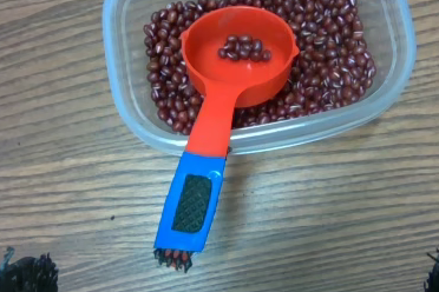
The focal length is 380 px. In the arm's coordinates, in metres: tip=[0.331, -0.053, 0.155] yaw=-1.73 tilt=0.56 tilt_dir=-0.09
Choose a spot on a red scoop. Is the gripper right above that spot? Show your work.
Red scoop: at (236, 52)
Spot straight below the gripper: (253, 222)
Error right in the image ≈ -0.011 m
Error up in the image ≈ 0.108 m
Image right, in the arm's axes = (cos(yaw), sin(yaw)) = (cos(-1.73), sin(-1.73)) = (-0.159, -0.987)
Image up, in the arm's axes = (-sin(yaw), cos(yaw)) = (0.987, -0.159)
Move = error right × image right + error up × image up = -0.011 × (-0.159, -0.987) + 0.108 × (0.987, -0.159) = (0.108, -0.006) m
Goal = tip + move = (0.331, -0.053) + (0.108, -0.006) = (0.439, -0.059) m
Length of the move = √(0.108² + (-0.006)²) = 0.108 m
Lined up (within 0.02 m)? 0.108 ≥ 0.02, so no
